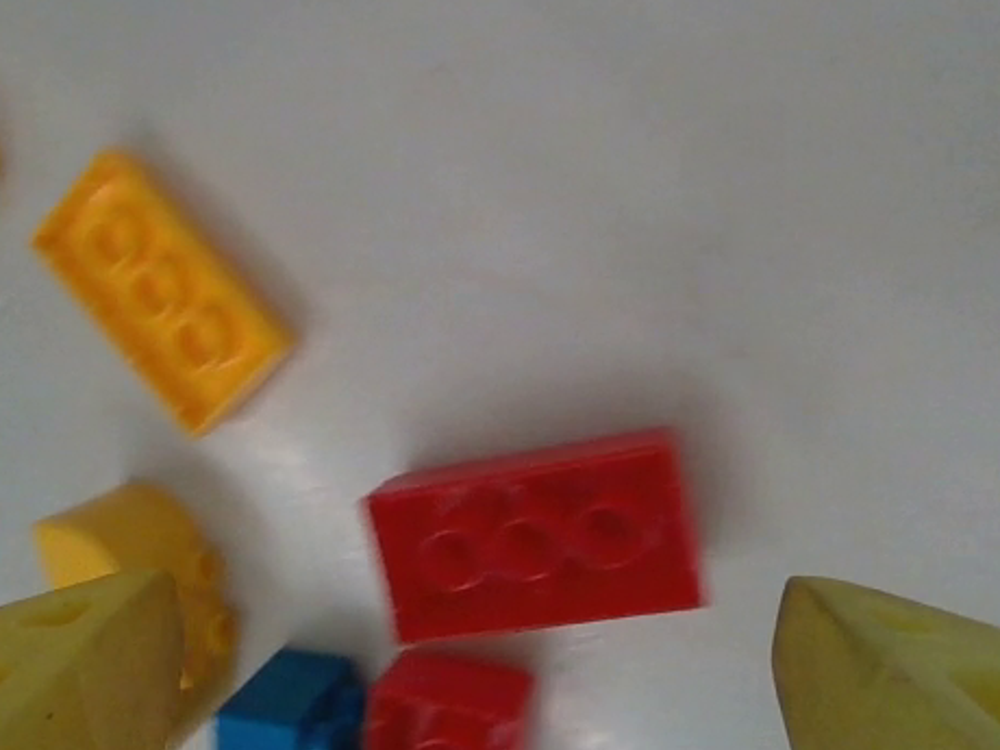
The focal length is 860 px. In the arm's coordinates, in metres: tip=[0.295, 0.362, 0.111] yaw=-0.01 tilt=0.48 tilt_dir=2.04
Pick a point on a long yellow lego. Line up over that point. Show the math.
Long yellow lego: at (198, 333)
Spot straight below the gripper: (566, 467)
Gap right in the picture ~ -0.087 m
Gap up in the picture ~ 0.023 m
Picture right, in the arm's axes = (cos(yaw), sin(yaw)) = (cos(-0.01), sin(-0.01)) = (1.000, -0.010)
Picture up, in the arm's axes = (-sin(yaw), cos(yaw)) = (0.010, 1.000)
Move = gap right * picture right + gap up * picture up = -0.087 * (1.000, -0.010) + 0.023 * (0.010, 1.000) = (-0.087, 0.024) m
Goal = tip + move = (0.295, 0.362) + (-0.087, 0.024) = (0.208, 0.386) m
Distance to move = sqrt((-0.087)**2 + 0.024**2) = 0.090 m
Lined up before moving (within 0.02 m)? 0.090 >= 0.02, so no
